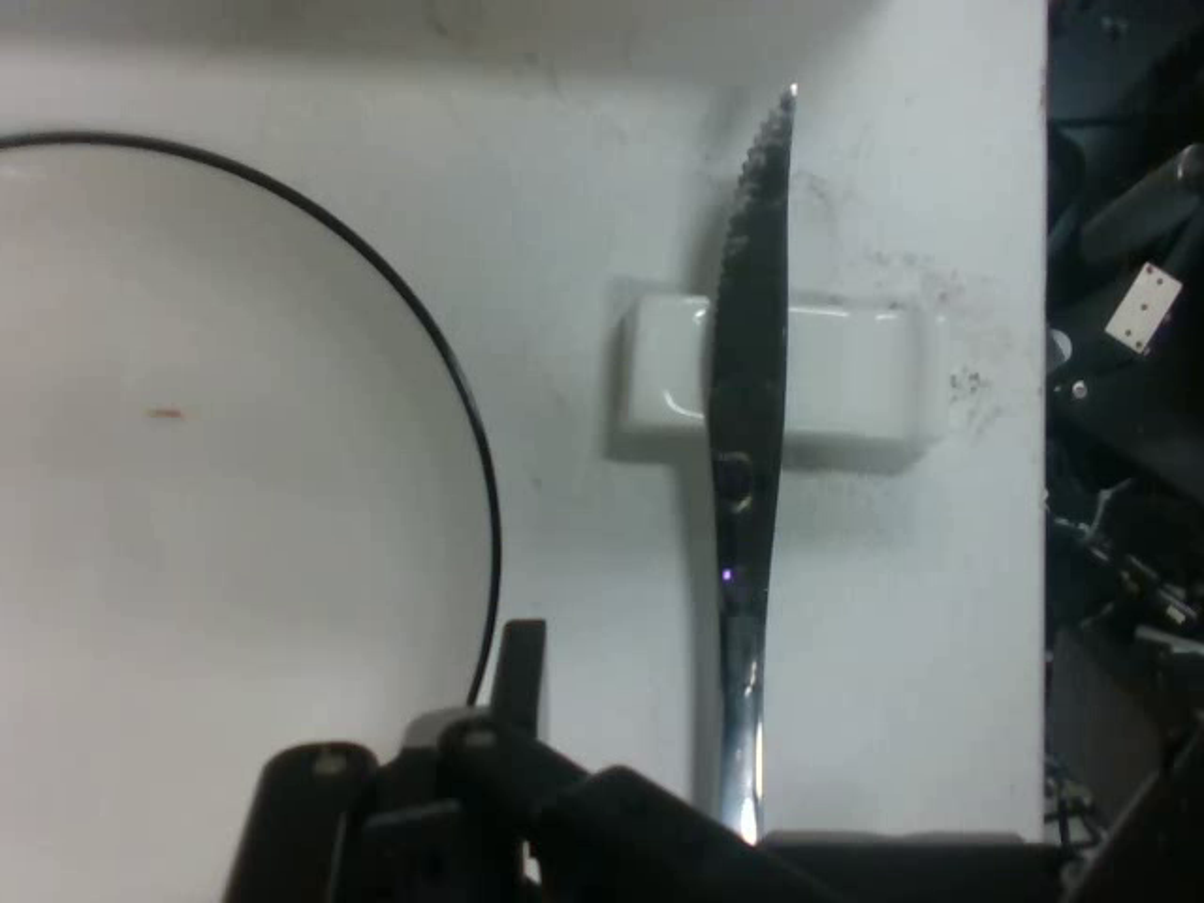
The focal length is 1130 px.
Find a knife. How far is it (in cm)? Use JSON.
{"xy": [745, 403], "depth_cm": 25.5}
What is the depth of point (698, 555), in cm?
26.7
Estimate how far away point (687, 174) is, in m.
0.28
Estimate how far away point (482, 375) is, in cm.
27.1
